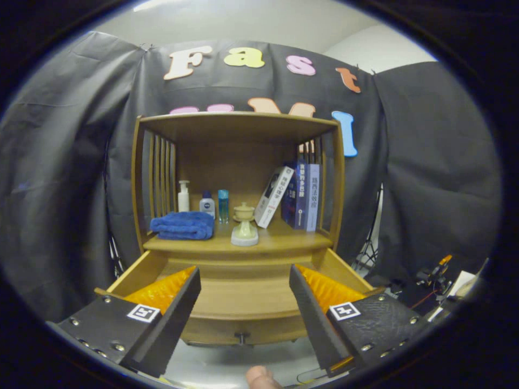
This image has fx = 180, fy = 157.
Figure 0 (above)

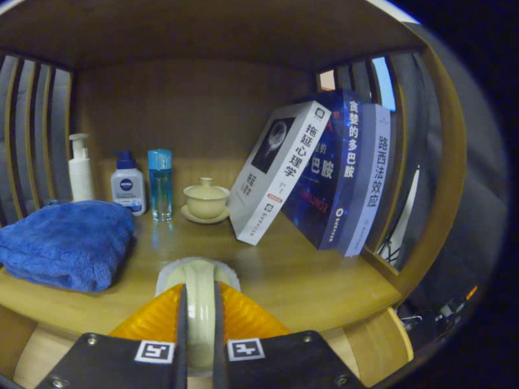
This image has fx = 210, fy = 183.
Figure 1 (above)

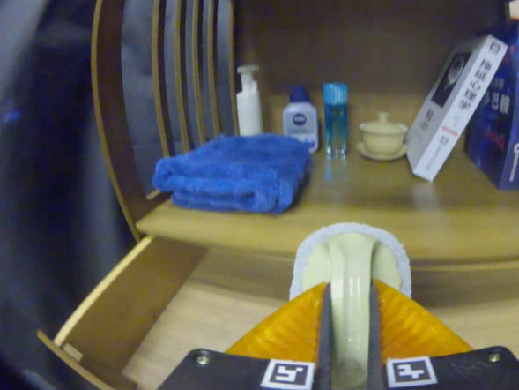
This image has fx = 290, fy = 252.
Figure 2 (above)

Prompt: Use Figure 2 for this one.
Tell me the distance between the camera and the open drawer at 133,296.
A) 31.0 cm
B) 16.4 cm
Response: A

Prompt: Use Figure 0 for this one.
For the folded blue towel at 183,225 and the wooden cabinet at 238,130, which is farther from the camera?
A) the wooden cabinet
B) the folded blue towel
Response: A

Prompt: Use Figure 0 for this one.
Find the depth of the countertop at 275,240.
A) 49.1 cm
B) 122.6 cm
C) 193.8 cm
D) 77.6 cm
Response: A

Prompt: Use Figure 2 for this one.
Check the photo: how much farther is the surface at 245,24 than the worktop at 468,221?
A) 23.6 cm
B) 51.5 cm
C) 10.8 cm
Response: A

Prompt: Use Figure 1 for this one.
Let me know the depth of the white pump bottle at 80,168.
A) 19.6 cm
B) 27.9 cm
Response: B

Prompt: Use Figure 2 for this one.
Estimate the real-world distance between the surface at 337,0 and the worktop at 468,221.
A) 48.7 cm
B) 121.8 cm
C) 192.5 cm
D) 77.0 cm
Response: A

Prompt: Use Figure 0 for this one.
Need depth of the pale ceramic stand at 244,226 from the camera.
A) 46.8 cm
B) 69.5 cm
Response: A

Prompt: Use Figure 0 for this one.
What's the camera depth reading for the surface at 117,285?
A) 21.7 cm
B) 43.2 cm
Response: A

